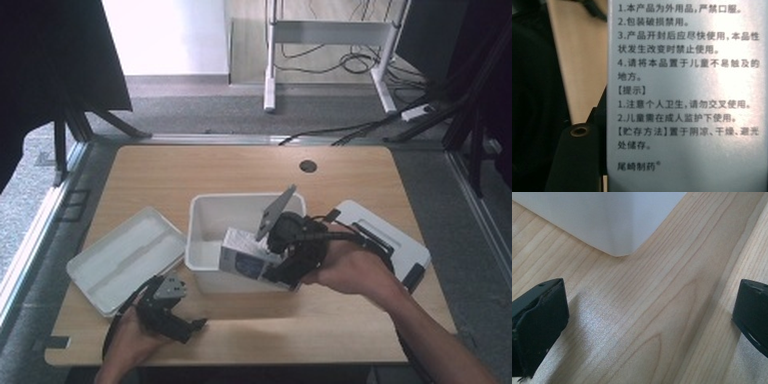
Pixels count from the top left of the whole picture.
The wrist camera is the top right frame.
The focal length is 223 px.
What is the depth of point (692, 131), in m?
0.065
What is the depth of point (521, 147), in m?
0.296
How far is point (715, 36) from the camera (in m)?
0.064
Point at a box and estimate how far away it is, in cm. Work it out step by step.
Pixel: (686, 70)
Opposite edges: (608, 80), (767, 81)
Size in pixels = sqrt((767 - 608)^2 + (81 - 80)^2) = 159 px
Actual size ≈ 4.6 cm
Distance from the camera = focal length * actual size / size in pixels = 223 * 4.6 / 159 = 6.5 cm
